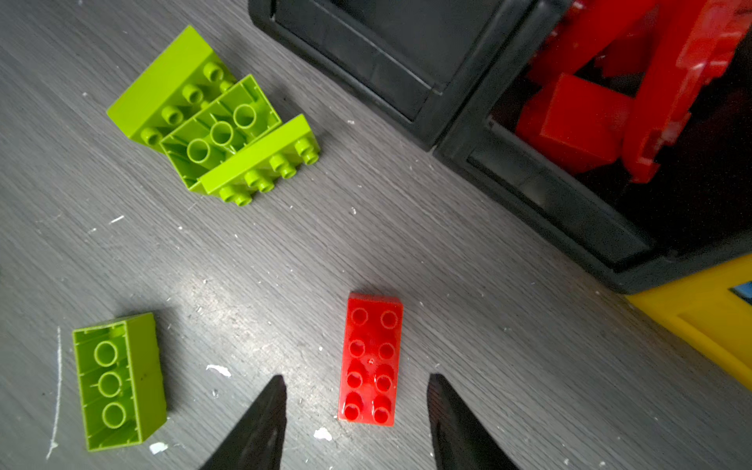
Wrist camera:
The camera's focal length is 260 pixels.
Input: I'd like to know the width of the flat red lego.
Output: roughly 3.1 cm
